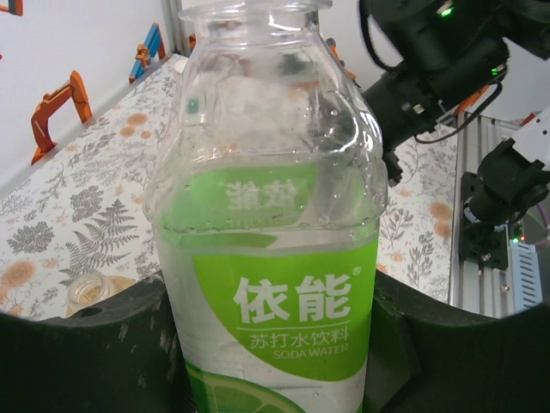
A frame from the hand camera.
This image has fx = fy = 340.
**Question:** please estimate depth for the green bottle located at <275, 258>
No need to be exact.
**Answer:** 7 cm

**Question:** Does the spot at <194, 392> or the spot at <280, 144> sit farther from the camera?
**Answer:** the spot at <194, 392>

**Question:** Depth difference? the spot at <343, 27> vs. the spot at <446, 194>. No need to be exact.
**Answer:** 13 cm

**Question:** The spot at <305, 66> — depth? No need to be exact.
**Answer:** 7 cm

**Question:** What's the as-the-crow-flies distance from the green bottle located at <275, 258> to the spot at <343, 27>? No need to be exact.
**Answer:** 79 cm

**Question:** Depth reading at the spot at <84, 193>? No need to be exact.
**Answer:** 56 cm

